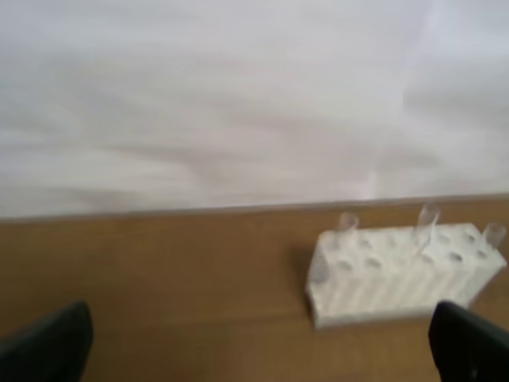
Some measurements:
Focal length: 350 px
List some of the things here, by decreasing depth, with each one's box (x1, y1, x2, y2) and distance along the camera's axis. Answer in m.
clear plastic tube: [483, 222, 507, 250]; 0.500 m
white test tube rack: [306, 214, 507, 327]; 0.336 m

